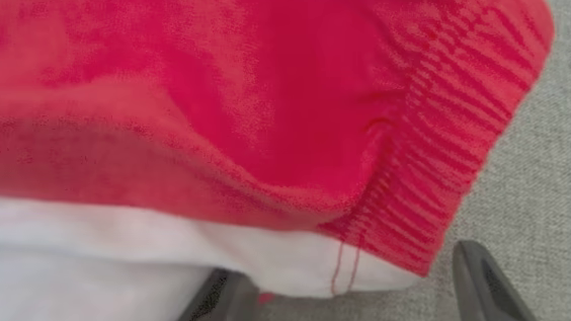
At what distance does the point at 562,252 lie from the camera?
0.113 m

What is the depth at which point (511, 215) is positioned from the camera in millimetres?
118

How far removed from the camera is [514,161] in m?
0.126

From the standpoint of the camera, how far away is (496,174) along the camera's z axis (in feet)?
0.406

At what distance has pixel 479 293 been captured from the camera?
0.085m

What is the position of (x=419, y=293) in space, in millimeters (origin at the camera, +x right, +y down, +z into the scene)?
(30, 30, 108)

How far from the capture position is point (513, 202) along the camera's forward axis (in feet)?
0.394

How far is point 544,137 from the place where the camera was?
13.1 cm

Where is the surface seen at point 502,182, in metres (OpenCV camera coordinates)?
(0.056, 0.006, 0.123)

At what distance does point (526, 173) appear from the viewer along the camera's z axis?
0.408 ft

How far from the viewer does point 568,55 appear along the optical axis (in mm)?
147
